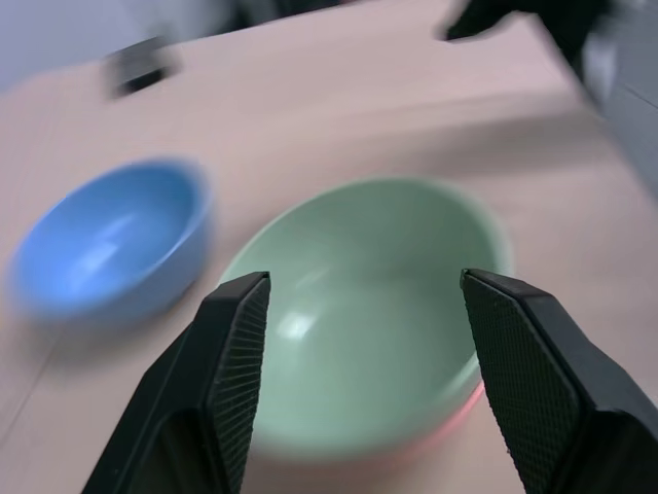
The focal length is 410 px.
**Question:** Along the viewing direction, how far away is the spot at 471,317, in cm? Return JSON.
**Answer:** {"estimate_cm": 9.8}

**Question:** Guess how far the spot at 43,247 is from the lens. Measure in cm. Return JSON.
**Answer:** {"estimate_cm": 32.1}

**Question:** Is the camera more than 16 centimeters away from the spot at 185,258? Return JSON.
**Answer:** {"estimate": true}

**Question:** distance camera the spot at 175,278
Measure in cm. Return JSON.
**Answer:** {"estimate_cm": 26.5}

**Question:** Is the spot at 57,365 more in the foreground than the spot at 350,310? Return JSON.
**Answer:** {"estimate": false}

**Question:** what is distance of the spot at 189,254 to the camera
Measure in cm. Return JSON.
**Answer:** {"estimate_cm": 26.8}

